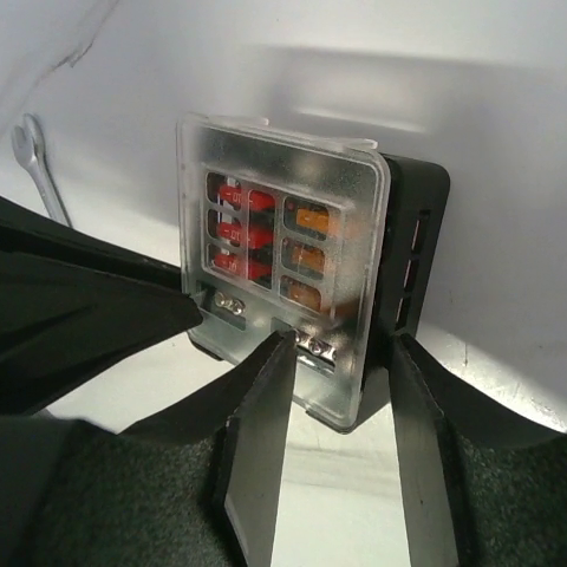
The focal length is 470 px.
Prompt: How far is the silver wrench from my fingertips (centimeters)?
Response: 28.0

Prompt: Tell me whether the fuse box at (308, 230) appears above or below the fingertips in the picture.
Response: above

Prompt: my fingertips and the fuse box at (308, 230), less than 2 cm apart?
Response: no

